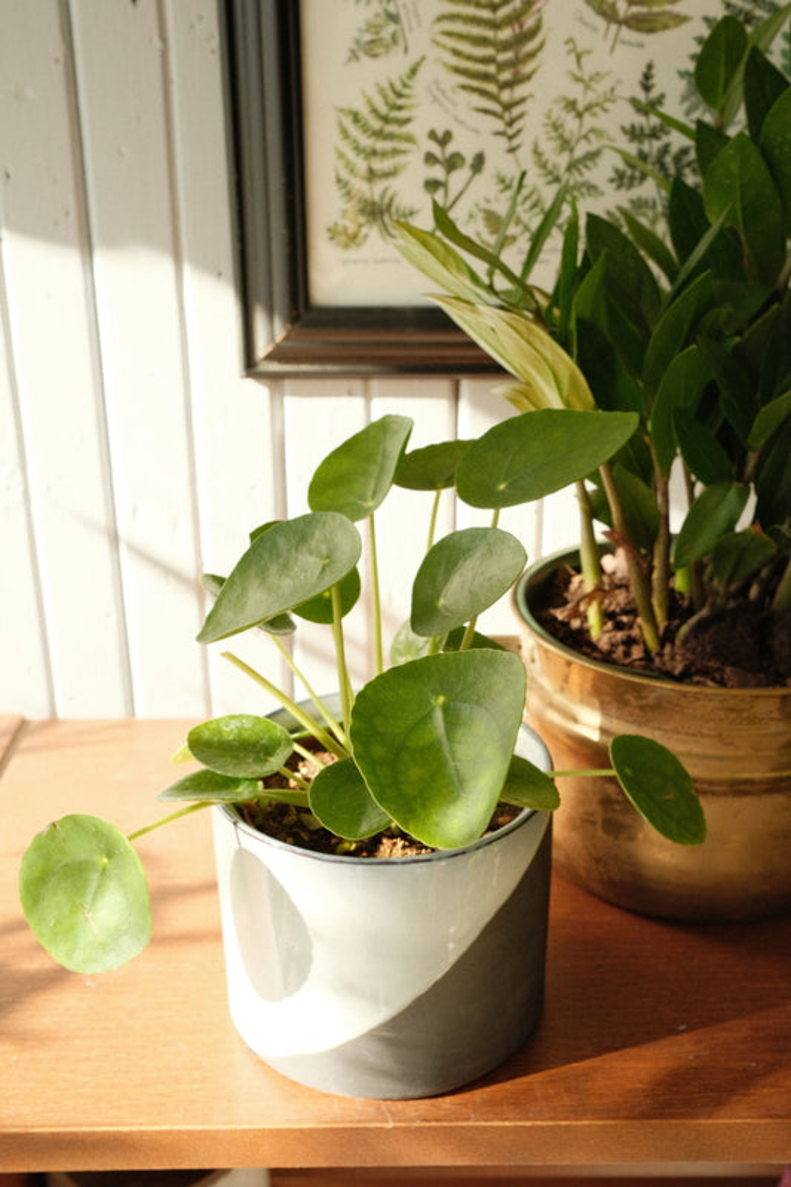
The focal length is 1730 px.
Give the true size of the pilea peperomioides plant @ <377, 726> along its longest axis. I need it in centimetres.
30
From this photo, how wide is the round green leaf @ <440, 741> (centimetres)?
7
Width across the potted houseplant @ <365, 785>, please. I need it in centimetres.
28
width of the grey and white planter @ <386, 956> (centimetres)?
13
